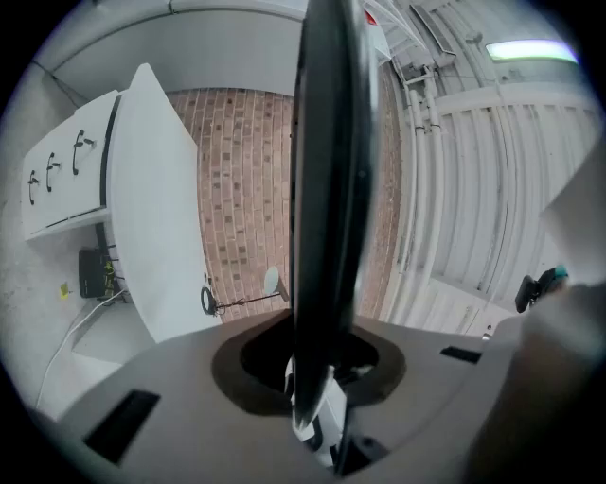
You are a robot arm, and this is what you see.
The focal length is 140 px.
**Question:** Estimate the distance between the camera and the surface at (396, 315). Use inches. Reply in plain English.
**Answer:** Estimated at 48.5 in.

**Question:** Checking: how far is the surface at (429, 283) from my camera right now (inches)? Reply in plain English.
**Answer:** It's 47.3 in away.

**Question:** Which is more close to camera, the surface at (412, 147) or the surface at (267, 181)? Reply in plain English.
**Answer:** That would be the surface at (267, 181).

**Question:** Give me the range from the camera to the surface at (394, 196). Use inches. Reply in plain English.
**Answer:** About 30.7 in.

**Question:** Quick one: depth of the surface at (393, 308) (inches)? Reply in plain English.
**Answer:** Estimated at 45.4 in.

**Question:** Please tell me the depth of the surface at (391, 280) as seen from the camera. Use inches. Reply in plain English.
**Answer:** Depth: 39.4 in.

**Question:** What's the as-the-crow-flies distance from the surface at (393, 308) to the surface at (412, 147) (inches)? Reply in plain English.
**Answer:** I get 52.5 in.

